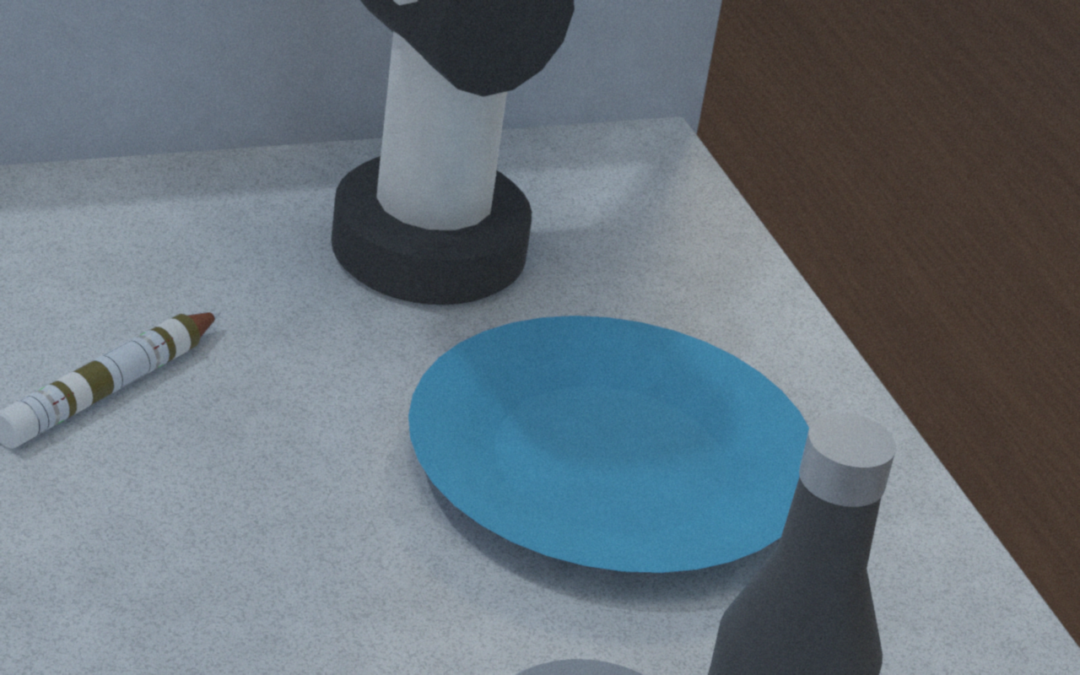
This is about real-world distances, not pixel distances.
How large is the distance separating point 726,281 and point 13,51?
40.3 cm

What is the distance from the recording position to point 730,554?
42.83 inches

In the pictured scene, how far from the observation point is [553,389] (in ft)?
3.926

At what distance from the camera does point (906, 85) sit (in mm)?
3289

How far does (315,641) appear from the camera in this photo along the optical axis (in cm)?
103.2

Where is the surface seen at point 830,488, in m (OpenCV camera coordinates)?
(0.098, 0.051, 0.804)

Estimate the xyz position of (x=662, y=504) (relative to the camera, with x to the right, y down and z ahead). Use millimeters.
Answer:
(58, 79, 1132)

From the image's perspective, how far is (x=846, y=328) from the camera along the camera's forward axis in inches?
109.35

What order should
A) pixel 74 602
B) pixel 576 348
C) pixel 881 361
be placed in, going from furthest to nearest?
pixel 881 361
pixel 576 348
pixel 74 602

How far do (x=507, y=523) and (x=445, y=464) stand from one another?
4.9cm

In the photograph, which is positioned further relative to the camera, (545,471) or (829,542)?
(545,471)

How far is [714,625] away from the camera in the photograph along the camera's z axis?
1.073 meters

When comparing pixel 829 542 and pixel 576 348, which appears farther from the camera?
pixel 576 348

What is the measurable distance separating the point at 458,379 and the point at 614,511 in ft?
0.363

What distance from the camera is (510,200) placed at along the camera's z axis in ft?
4.198

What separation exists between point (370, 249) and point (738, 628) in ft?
1.467

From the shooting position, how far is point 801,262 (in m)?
2.882

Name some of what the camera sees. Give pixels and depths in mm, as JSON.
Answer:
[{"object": "plate", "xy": [610, 443], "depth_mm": 1167}]
